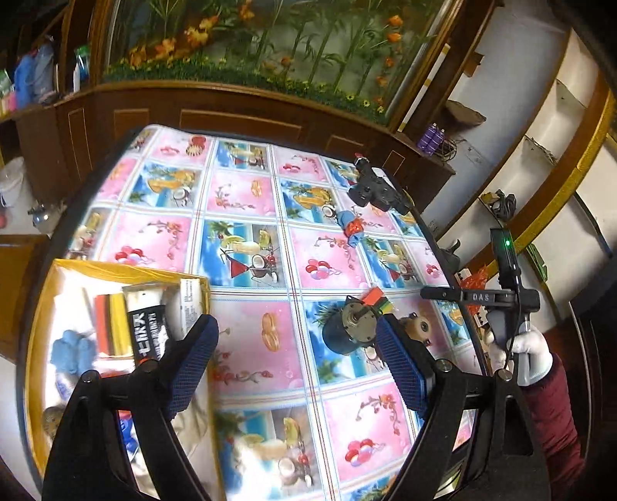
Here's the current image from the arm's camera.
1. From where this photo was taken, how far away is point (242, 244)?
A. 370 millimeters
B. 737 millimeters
A
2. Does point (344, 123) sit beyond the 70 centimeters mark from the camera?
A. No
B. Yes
B
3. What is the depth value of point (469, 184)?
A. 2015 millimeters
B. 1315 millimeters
B
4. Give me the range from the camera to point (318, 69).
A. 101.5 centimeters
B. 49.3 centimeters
A
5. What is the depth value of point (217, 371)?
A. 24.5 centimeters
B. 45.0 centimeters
A
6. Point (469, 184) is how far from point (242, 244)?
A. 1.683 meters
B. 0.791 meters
A
